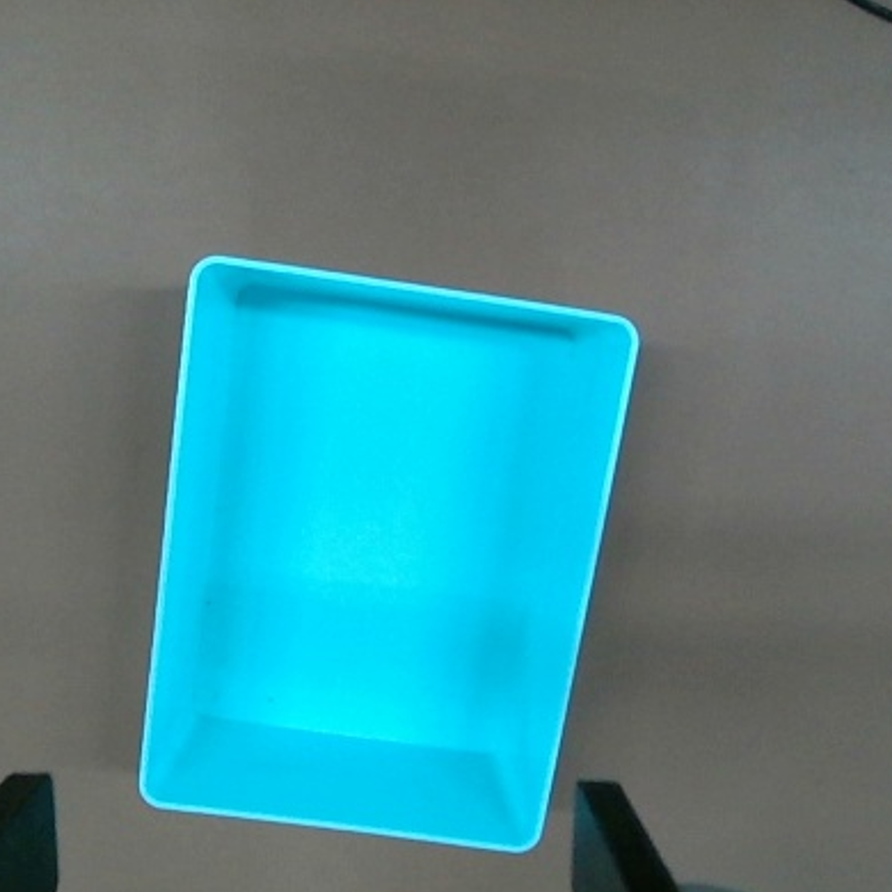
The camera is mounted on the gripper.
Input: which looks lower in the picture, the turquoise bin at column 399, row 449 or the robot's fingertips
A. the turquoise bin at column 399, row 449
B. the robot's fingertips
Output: B
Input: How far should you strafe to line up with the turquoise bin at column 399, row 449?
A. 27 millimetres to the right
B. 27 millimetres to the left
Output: A
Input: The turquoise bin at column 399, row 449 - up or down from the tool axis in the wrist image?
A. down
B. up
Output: B
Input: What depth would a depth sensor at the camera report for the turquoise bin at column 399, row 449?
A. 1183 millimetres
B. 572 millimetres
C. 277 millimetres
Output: B
